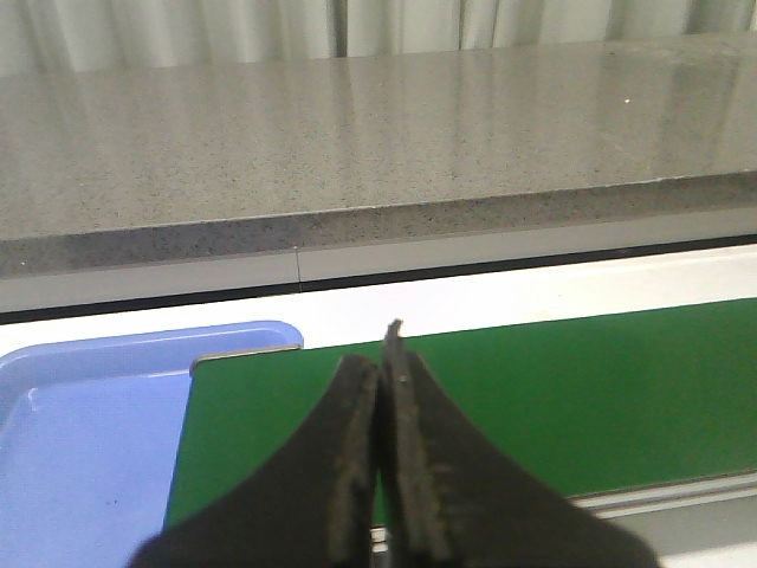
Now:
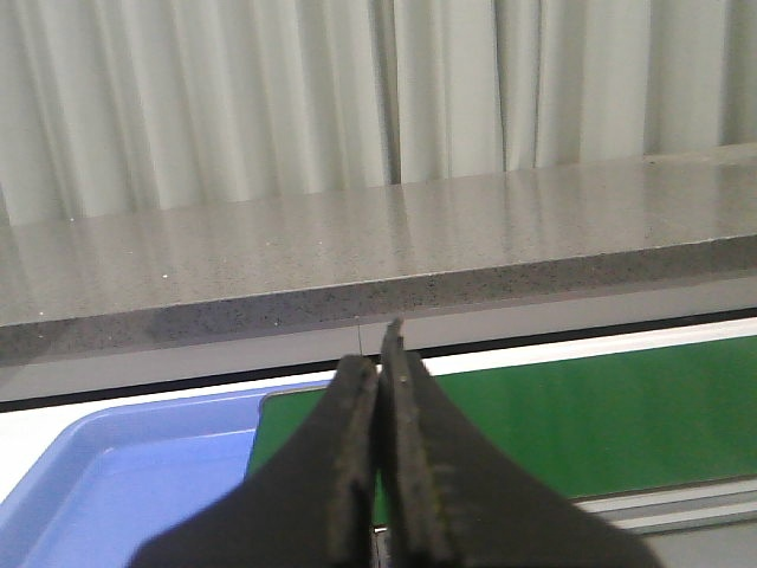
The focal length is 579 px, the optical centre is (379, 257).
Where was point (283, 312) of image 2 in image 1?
[215, 241]
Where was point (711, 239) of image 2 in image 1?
[660, 179]
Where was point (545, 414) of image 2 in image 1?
[478, 397]
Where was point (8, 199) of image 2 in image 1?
out of view
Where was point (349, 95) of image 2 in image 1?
out of view
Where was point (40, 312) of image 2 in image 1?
out of view
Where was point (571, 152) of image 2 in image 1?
[532, 30]
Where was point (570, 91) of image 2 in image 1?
out of view
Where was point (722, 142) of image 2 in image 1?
[684, 28]
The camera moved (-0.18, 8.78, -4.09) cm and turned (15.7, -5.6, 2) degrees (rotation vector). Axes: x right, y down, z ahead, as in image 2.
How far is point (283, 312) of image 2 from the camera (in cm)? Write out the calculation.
Match in image 1: (215, 241)
Lens distortion: small
With the camera's turn undone = (215, 241) rotated by (-15.7, 5.6, -2) degrees = (273, 406)
Parallax in y = 406 - 312 = 94 px
Pixels from centre = 406 - 257 = 149 px
Depth = (focal length × move down - pixels from centre × move ahead) / parallax = (579 × 8.78 - 149 × (-4.09)) / 94 = (5083.62 - (-609.41)) / 94 = 5693.03 / 94 = 60.6 cm
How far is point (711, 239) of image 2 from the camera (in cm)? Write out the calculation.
Match in image 1: (660, 179)
Lens distortion: small
With the camera's turn undone = (660, 179) rotated by (-15.7, 5.6, -2) degrees = (733, 327)
Parallax in y = 327 - 239 = 88 px
Pixels from centre = 327 - 257 = 70 px
Depth = (focal length × move down - pixels from centre × move ahead) / parallax = (579 × 8.78 - 70 × (-4.09)) / 88 = (5083.62 - (-286.3)) / 88 = 5369.92 / 88 = 61.0 cm
